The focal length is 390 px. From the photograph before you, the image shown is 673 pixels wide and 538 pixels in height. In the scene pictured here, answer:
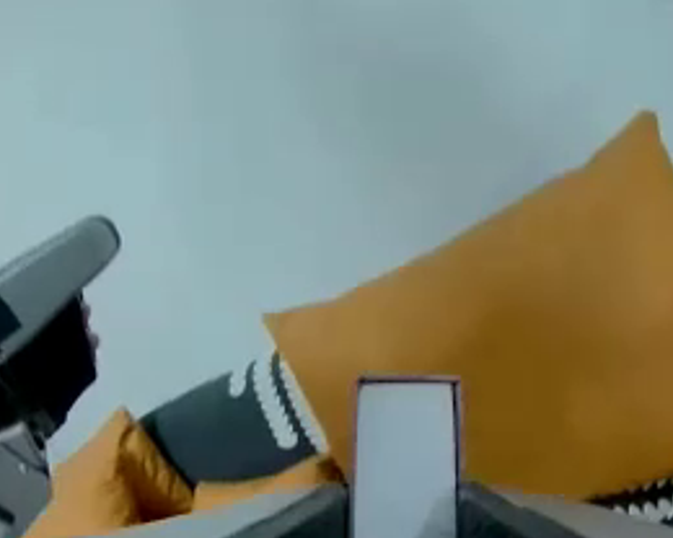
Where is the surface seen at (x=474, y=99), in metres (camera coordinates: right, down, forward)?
(0.187, -0.240, 0.499)

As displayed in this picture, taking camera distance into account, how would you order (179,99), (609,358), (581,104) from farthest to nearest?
1. (179,99)
2. (581,104)
3. (609,358)

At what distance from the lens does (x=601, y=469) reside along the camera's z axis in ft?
1.122

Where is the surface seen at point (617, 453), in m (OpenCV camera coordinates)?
(0.304, 0.206, 0.335)

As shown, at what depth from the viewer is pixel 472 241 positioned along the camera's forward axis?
41.9 centimetres

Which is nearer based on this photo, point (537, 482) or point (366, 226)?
point (537, 482)

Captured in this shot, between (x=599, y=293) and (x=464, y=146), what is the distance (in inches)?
11.28

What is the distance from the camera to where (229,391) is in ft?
2.459

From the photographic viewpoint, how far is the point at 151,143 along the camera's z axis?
652mm

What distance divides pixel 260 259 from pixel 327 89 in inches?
12.01

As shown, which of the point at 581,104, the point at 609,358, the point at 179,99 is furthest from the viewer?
the point at 179,99

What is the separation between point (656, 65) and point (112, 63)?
858mm

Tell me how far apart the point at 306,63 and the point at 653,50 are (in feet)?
1.636

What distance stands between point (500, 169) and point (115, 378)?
0.980 meters

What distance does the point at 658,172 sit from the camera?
1.099 ft

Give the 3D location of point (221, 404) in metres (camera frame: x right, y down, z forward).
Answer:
(-0.235, 0.268, 0.754)

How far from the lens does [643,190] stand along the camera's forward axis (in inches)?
13.38

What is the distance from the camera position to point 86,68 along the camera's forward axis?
2.050 ft

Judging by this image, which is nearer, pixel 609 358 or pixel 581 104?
pixel 609 358

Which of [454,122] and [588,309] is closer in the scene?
[588,309]

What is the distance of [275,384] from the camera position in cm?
69.9

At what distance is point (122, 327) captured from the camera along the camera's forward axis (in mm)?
843

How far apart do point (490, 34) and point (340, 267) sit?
0.420 m
